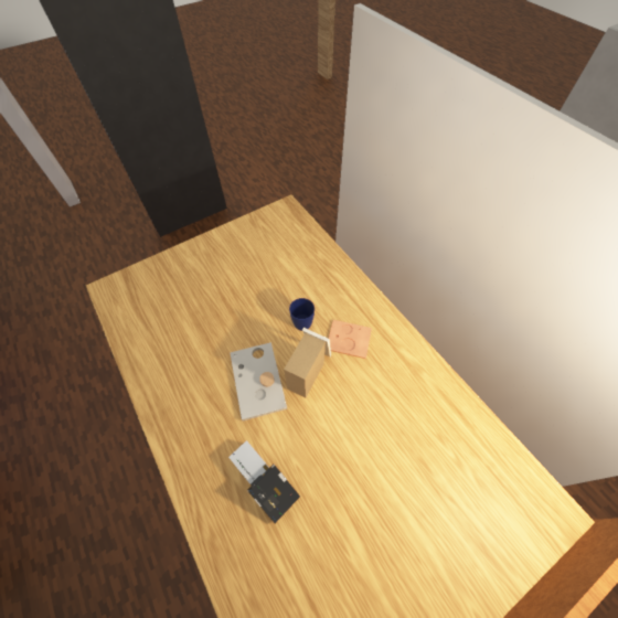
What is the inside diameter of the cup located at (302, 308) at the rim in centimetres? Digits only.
7
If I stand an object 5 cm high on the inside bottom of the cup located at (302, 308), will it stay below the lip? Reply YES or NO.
YES
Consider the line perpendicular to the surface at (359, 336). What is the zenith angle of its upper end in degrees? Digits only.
1
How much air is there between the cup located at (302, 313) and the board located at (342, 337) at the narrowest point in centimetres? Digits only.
6
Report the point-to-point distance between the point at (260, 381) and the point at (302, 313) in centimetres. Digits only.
25
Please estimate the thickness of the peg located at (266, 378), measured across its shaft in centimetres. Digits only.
4
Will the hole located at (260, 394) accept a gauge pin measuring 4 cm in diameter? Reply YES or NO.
NO
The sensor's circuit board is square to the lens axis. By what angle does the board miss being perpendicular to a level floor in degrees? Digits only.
58
